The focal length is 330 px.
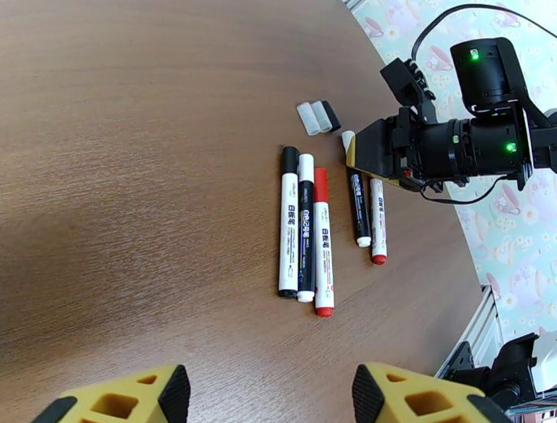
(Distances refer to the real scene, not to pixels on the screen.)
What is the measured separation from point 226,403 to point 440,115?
654mm

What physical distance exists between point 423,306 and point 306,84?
32.2 cm

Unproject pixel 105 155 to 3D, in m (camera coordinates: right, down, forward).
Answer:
(-0.128, -0.042, 0.217)

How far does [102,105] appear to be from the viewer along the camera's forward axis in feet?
0.74

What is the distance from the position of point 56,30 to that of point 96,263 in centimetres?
22.3

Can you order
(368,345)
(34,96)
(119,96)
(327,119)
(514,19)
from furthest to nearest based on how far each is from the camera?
(514,19)
(327,119)
(368,345)
(119,96)
(34,96)

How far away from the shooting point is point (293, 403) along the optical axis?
23.5 cm

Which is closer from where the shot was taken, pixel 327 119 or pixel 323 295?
pixel 323 295

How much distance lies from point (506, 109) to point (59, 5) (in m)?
0.44

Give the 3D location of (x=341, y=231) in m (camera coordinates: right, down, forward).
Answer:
(0.064, 0.021, 0.338)

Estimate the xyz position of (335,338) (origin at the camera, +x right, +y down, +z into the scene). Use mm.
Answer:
(53, 116, 284)

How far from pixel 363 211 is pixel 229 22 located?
0.28 m

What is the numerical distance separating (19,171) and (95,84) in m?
0.10

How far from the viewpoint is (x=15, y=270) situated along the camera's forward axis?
15.2 cm

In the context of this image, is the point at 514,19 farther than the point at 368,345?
Yes

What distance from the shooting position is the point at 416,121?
297mm

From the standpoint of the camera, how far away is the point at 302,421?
0.764 ft

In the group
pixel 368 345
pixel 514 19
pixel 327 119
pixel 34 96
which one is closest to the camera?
pixel 34 96

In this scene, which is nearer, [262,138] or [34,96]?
[34,96]

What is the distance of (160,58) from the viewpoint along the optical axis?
0.28 meters

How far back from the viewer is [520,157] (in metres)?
0.22

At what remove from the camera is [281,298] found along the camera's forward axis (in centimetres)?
26.6

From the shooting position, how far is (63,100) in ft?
0.68
